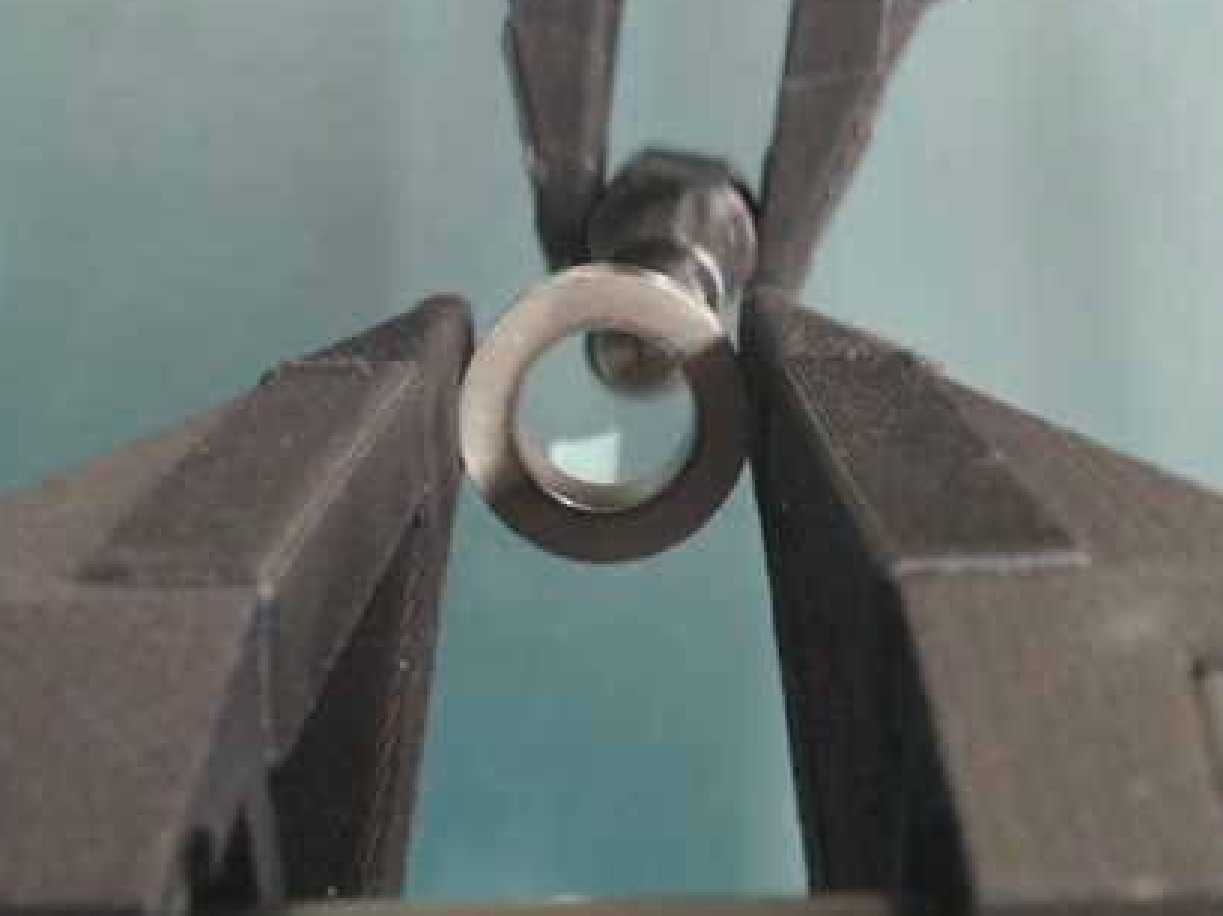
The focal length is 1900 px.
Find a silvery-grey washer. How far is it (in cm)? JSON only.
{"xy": [571, 517], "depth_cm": 15.7}
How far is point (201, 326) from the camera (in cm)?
33.1
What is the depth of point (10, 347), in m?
0.322
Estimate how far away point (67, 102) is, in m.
0.361
